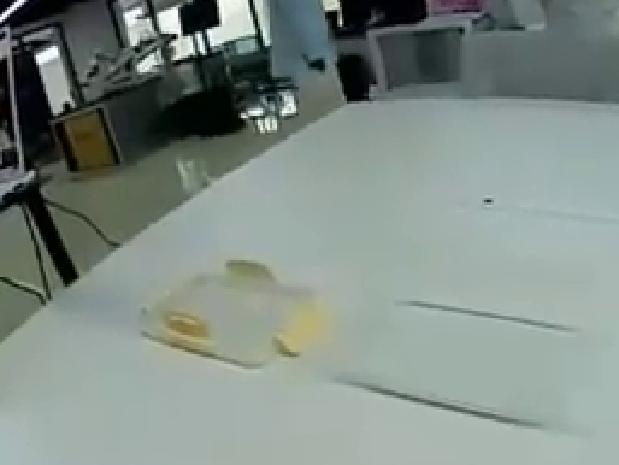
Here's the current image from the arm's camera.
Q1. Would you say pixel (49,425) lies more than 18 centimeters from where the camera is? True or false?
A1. true

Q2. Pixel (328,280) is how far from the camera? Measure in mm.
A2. around 505 millimeters

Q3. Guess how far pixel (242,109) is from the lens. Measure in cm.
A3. around 487.5 centimeters

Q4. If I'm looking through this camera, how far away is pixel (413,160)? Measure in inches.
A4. around 30.5 inches

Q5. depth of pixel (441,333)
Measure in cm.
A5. around 39.1 centimeters

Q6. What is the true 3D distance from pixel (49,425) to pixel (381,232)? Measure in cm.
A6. around 40.2 centimeters

